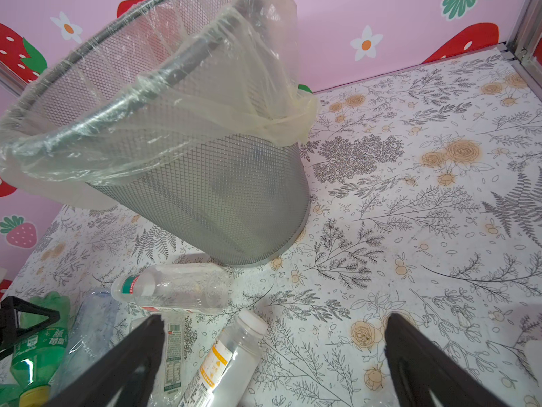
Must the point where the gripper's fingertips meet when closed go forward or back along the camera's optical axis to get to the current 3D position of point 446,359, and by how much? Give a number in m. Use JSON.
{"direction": "back", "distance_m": 0.026}

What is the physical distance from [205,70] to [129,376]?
14.5 cm

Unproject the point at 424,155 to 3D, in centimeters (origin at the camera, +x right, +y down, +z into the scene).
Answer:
(24.8, -7.3, 36.3)

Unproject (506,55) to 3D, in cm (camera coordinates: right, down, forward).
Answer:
(45.5, -26.5, 42.6)

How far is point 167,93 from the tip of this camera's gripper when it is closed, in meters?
0.131

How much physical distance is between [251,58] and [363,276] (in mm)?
275

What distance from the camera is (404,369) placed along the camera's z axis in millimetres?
84

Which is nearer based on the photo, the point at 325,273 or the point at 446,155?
the point at 325,273

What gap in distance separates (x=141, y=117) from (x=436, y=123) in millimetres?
446

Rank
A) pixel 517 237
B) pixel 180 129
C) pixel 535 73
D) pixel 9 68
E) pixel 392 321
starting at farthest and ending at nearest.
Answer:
pixel 9 68 > pixel 535 73 > pixel 517 237 > pixel 180 129 > pixel 392 321

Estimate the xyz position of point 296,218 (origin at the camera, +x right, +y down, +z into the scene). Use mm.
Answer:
(39, 21, 340)

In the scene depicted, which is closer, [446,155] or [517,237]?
[517,237]

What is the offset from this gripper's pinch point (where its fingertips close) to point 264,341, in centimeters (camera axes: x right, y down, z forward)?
(-1.1, 12.4, 21.4)

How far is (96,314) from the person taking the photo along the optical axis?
43.8 centimetres

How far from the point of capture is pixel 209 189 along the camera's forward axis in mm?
214

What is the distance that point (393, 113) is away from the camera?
43.0 cm

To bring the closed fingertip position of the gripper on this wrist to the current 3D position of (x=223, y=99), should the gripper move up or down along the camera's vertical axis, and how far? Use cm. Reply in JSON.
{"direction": "up", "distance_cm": 11.7}

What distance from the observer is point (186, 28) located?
12.22 inches

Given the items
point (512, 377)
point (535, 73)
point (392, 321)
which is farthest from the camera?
point (535, 73)

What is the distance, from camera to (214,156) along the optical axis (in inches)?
7.55

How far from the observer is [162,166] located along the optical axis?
0.578 ft

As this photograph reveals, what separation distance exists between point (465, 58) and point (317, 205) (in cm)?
41.0

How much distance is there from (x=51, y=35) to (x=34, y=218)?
18.58 inches

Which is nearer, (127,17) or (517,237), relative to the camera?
(517,237)

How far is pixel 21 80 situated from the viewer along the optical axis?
66.1 cm

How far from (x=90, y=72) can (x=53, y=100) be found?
5.9 cm

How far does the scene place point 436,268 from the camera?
11.05 inches
